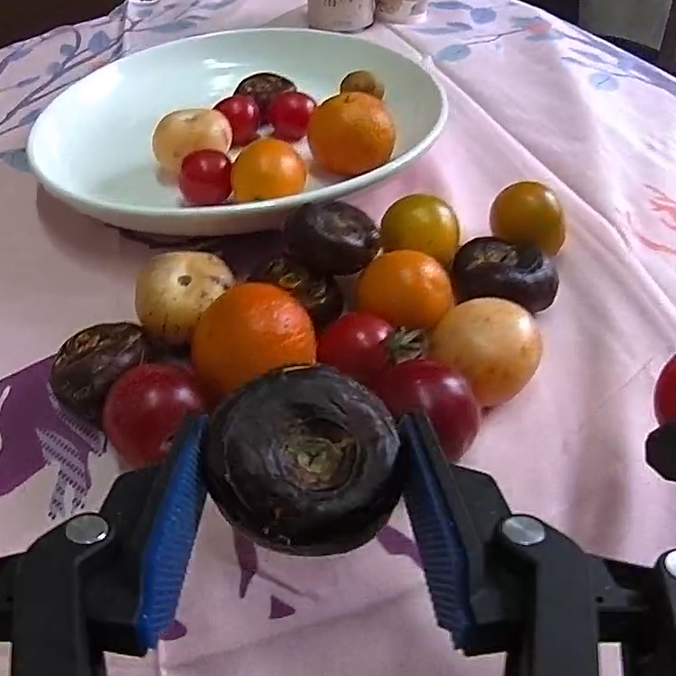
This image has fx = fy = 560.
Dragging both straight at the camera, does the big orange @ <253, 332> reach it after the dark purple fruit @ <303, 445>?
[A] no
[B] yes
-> [B] yes
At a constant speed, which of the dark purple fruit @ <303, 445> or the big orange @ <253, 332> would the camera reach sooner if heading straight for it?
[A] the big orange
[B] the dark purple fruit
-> [B] the dark purple fruit
